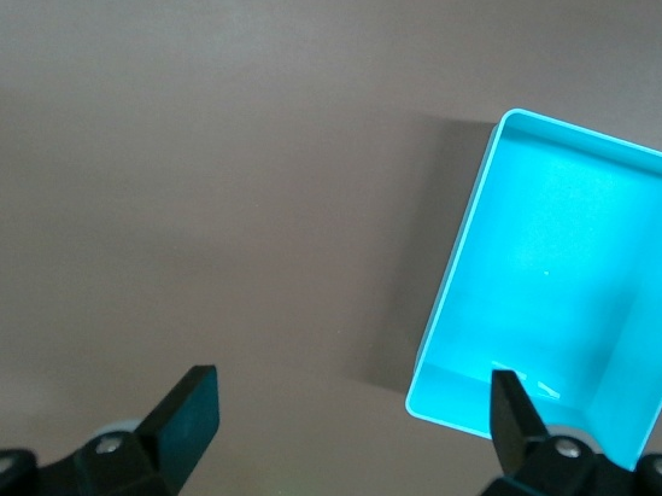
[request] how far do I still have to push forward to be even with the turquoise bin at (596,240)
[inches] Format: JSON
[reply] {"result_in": 14.3}
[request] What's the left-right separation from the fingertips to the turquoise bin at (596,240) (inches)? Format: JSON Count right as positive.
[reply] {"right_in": 9.9}
